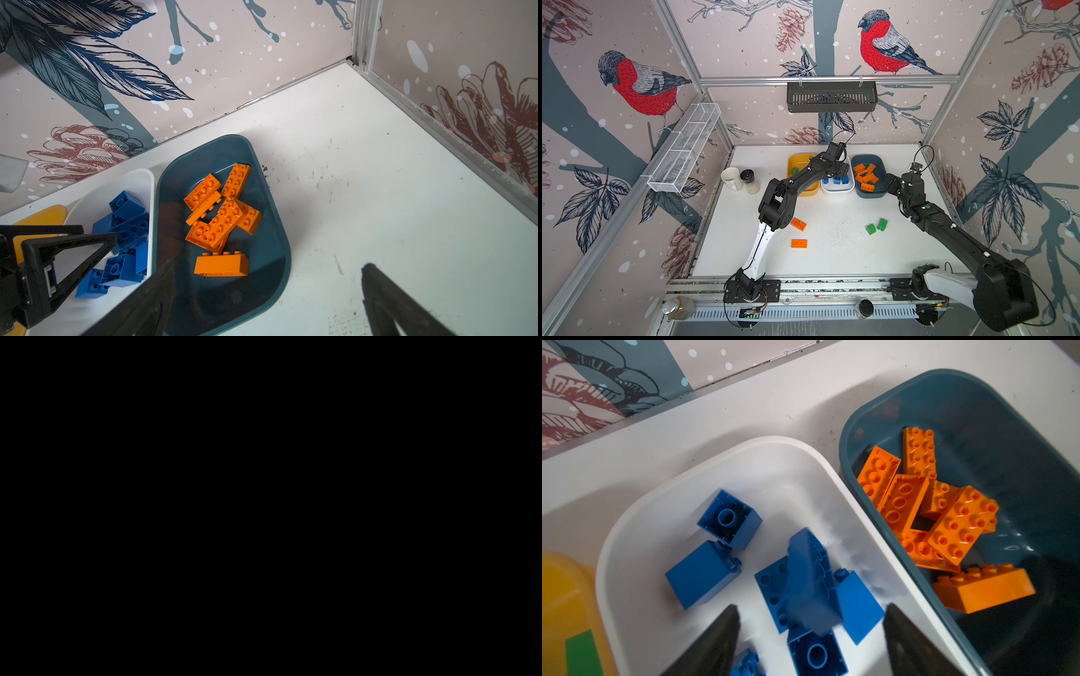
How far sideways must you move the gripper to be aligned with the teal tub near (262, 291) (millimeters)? 6 millimetres to the left
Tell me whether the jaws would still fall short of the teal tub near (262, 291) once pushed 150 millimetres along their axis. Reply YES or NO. NO
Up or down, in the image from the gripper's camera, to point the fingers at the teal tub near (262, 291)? Down
